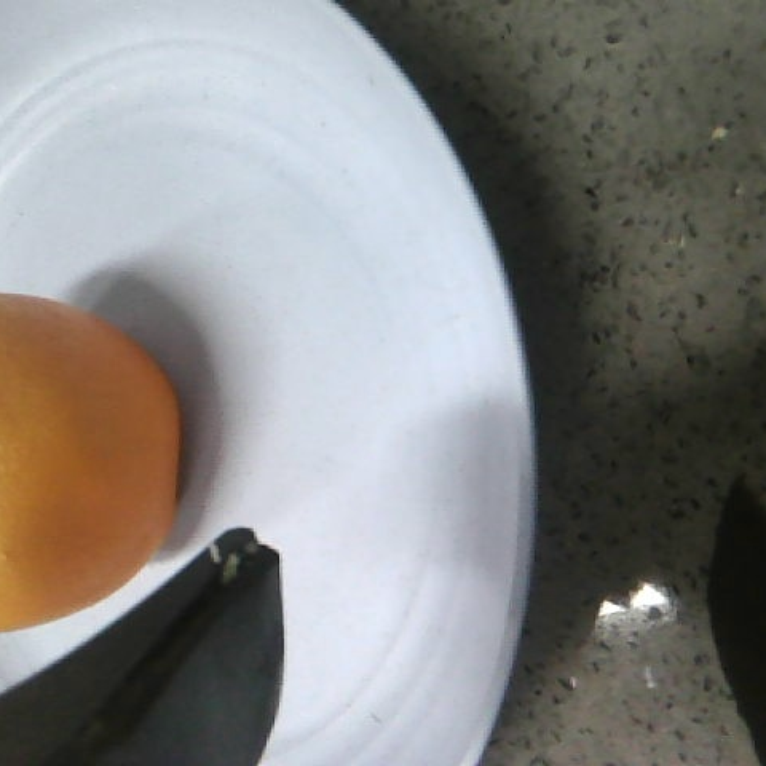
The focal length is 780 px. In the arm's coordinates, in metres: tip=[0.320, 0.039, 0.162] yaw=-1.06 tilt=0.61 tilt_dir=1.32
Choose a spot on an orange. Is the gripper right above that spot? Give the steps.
Orange: pixel (72, 407)
Spot straight below the gripper: (533, 561)
Error right in the image ≈ -0.090 m
Error up in the image ≈ 0.028 m
Image right, in the arm's axes = (cos(yaw), sin(yaw)) = (cos(-1.06), sin(-1.06)) = (0.489, -0.872)
Image up, in the arm's axes = (-sin(yaw), cos(yaw)) = (0.872, 0.489)
Move = error right × image right + error up × image up = -0.090 × (0.489, -0.872) + 0.028 × (0.872, 0.489) = (-0.020, 0.092) m
New position = tip + move = (0.320, 0.039) + (-0.020, 0.092) = (0.300, 0.131) m
Distance to move = √((-0.020)² + 0.092²) = 0.094 m
Lined up (within 0.02 m)? 0.094 ≥ 0.02, so no
